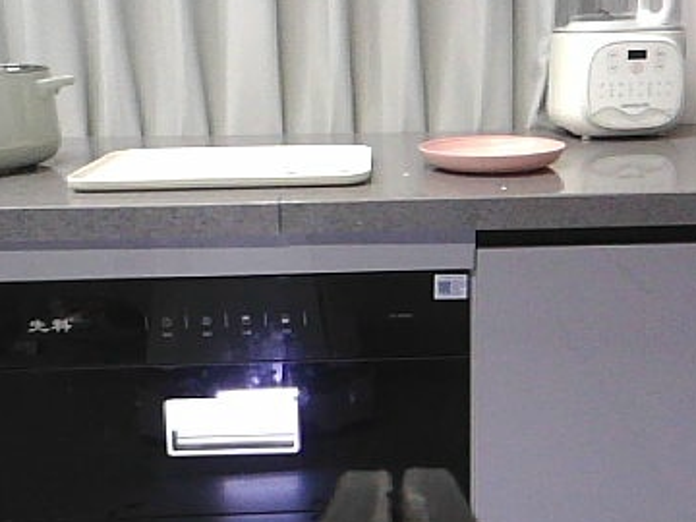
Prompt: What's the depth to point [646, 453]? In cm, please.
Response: ~117.5 cm

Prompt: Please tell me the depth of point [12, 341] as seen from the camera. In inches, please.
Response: ~45.4 in

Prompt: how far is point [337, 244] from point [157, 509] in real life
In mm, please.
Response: ~413 mm

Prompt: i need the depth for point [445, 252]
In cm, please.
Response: ~111.9 cm

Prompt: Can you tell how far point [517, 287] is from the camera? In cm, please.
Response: ~112.4 cm

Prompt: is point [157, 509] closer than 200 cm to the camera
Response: yes

